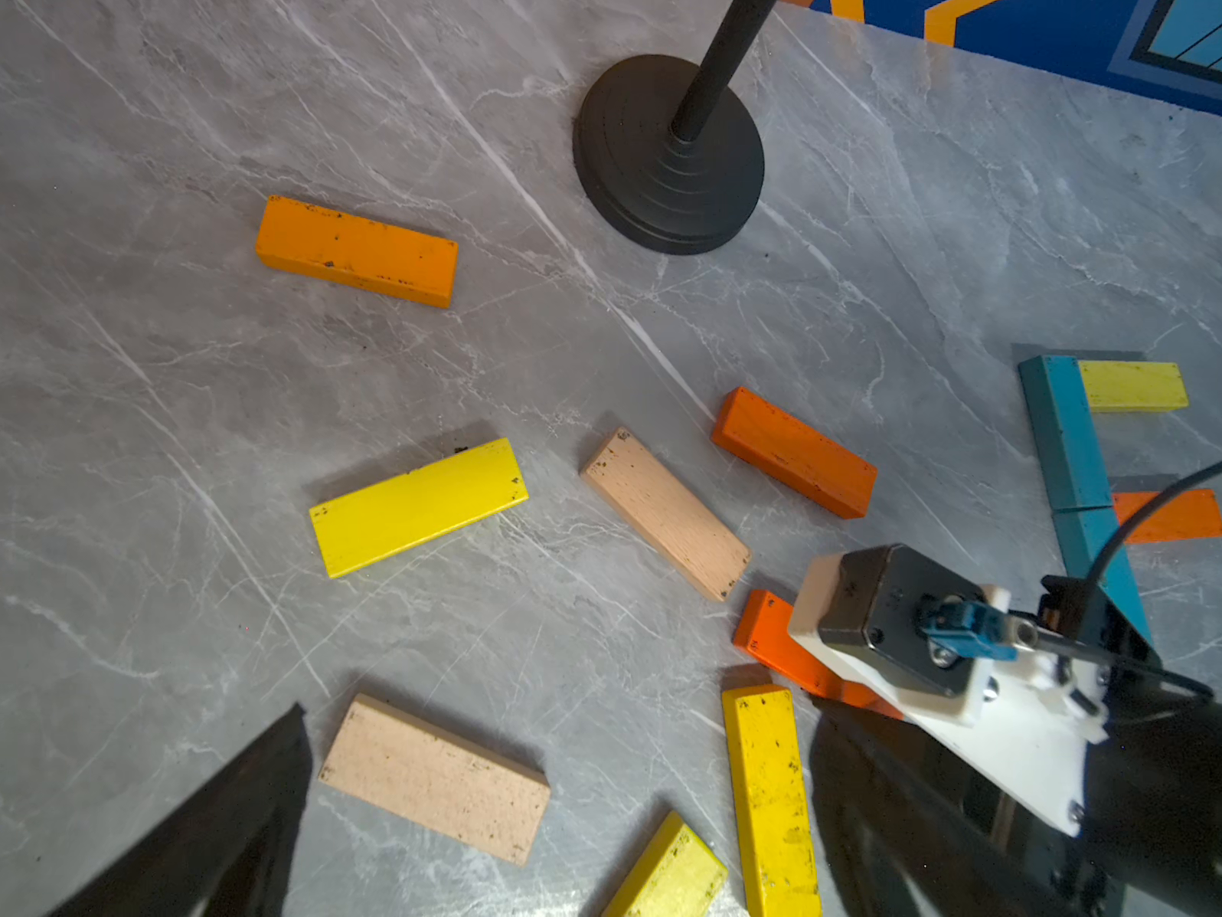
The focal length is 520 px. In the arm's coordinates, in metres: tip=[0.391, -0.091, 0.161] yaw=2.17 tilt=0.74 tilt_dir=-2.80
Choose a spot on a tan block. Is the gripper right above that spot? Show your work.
Tan block: at (436, 779)
Going straight down, the gripper lands at: (492, 649)
Gap right in the image ≈ -0.022 m
Gap up in the image ≈ -0.044 m
Image right, in the arm's axes = (cos(yaw), sin(yaw)) = (cos(2.17), sin(2.17)) = (-0.564, 0.826)
Image up, in the arm's axes = (-sin(yaw), cos(yaw)) = (-0.826, -0.564)
Move = gap right × image right + gap up × image up = -0.022 × (-0.564, 0.826) + (-0.044) × (-0.826, -0.564) = (0.049, 0.007) m
Goal = tip + move = (0.391, -0.091) + (0.049, 0.007) = (0.440, -0.084) m
Length of the move = √(0.049² + 0.007²) = 0.049 m
Lined up (within 0.02 m)? 0.049 ≥ 0.02, so no
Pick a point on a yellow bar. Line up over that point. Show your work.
Yellow bar: at (1130, 385)
Going straight down, the gripper lands at: (492, 649)
Gap right in the image ≈ 0.407 m
Gap up in the image ≈ 0.142 m
Image right, in the arm's axes = (cos(yaw), sin(yaw)) = (cos(2.17), sin(2.17)) = (-0.564, 0.826)
Image up, in the arm's axes = (-sin(yaw), cos(yaw)) = (-0.826, -0.564)
Move = gap right × image right + gap up × image up = 0.407 × (-0.564, 0.826) + 0.142 × (-0.826, -0.564) = (-0.347, 0.256) m
Goal = tip + move = (0.391, -0.091) + (-0.347, 0.256) = (0.044, 0.165) m
Length of the move = √((-0.347)² + 0.256²) = 0.431 m
Lined up before the move (within 0.02 m)? 0.431 ≥ 0.02, so no
